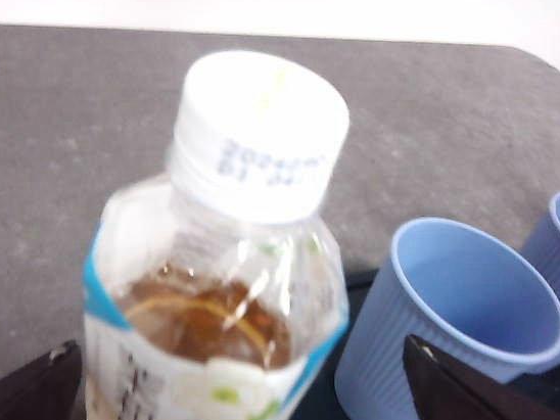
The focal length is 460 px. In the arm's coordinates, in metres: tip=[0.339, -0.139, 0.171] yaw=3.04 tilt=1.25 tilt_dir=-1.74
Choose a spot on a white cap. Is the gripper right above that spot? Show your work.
White cap: at (262, 132)
Where the gripper would land: (247, 351)
Offset right in the image ≈ -0.010 m (measured in the arm's xy plane; from this camera angle, the point appears right of the landing spot)
Offset up in the image ≈ -0.009 m (measured in the arm's xy plane; from this camera angle, the point appears above the landing spot)
Image right, in the arm's axes = (cos(yaw), sin(yaw)) = (cos(3.04), sin(3.04)) = (-0.995, 0.101)
Image up, in the arm's axes = (-sin(yaw), cos(yaw)) = (-0.101, -0.995)
Move = offset right × image right + offset up × image up = -0.010 × (-0.995, 0.101) + (-0.009) × (-0.101, -0.995) = (0.011, 0.008) m
Goal = tip + move = (0.339, -0.139) + (0.011, 0.008) = (0.350, -0.131) m
Length of the move = √(0.011² + 0.008²) = 0.014 m
Lined up (within 0.02 m)? 0.014 < 0.02, so yes
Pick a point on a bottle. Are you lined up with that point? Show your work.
Bottle: at (217, 331)
Where the gripper would land: (247, 351)
Offset right in the image ≈ -0.011 m
Offset up in the image ≈ -0.017 m (measured in the arm's xy plane; from this camera angle, the point appears above the landing spot)
Image right, in the arm's axes = (cos(yaw), sin(yaw)) = (cos(3.04), sin(3.04)) = (-0.995, 0.101)
Image up, in the arm's axes = (-sin(yaw), cos(yaw)) = (-0.101, -0.995)
Move = offset right × image right + offset up × image up = -0.011 × (-0.995, 0.101) + (-0.017) × (-0.101, -0.995) = (0.013, 0.016) m
Goal = tip + move = (0.339, -0.139) + (0.013, 0.016) = (0.352, -0.123) m
Length of the move = √(0.013² + 0.016²) = 0.021 m
Lined up (within 0.02 m)? 0.021 ≥ 0.02, so no
